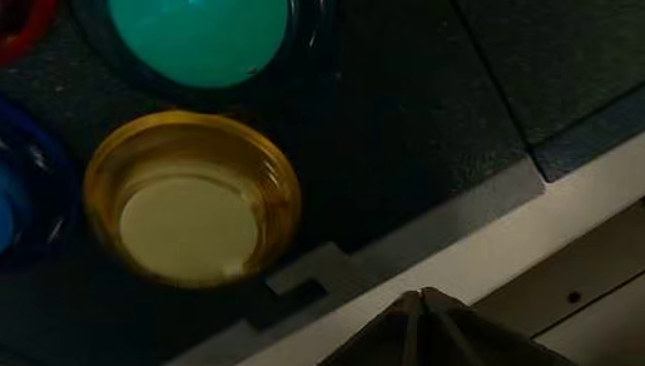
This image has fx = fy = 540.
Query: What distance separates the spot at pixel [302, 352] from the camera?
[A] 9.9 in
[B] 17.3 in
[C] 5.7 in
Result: A
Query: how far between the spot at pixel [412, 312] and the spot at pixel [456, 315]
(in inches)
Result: 0.4 in.
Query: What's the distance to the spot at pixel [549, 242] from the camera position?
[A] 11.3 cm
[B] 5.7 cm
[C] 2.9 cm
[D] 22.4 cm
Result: D
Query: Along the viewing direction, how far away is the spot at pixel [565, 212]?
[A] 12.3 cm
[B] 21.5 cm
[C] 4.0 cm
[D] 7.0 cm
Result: B
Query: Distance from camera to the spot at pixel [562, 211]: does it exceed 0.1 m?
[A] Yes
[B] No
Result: A
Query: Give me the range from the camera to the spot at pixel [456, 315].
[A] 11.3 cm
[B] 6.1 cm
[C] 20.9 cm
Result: A
